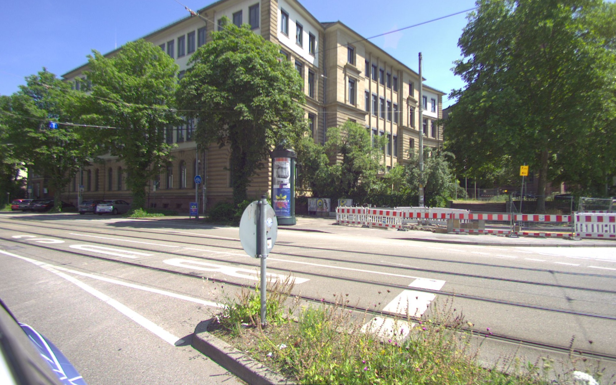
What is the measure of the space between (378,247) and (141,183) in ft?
75.7

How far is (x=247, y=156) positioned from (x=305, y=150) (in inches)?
331

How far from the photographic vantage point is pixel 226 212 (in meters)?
20.8

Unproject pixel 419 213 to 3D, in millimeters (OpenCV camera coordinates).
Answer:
(7182, 1345, 19816)

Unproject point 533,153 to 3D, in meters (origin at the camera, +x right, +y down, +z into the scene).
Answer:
(17.76, -2.87, 24.73)

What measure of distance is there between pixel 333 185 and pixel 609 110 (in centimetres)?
1973

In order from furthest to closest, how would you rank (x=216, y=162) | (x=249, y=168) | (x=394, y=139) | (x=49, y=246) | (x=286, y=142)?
(x=394, y=139) → (x=216, y=162) → (x=249, y=168) → (x=286, y=142) → (x=49, y=246)

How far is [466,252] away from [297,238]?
20.9 ft

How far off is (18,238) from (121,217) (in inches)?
699

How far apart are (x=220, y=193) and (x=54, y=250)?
19.8 metres

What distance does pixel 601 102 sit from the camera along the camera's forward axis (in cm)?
2105

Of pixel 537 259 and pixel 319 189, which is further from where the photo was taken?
pixel 319 189

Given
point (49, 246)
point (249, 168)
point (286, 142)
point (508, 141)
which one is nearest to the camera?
point (49, 246)

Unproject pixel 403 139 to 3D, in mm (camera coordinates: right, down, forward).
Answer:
(13817, -6946, 44181)

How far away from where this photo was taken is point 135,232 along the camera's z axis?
15.6 meters

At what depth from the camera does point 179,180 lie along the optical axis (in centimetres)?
3391

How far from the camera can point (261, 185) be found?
88.2 ft

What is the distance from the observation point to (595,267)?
24.3ft

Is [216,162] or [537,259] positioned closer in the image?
[537,259]

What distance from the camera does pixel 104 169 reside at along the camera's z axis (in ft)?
136

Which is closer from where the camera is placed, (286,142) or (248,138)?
(286,142)

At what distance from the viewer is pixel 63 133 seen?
111 ft

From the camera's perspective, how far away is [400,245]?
11309 millimetres
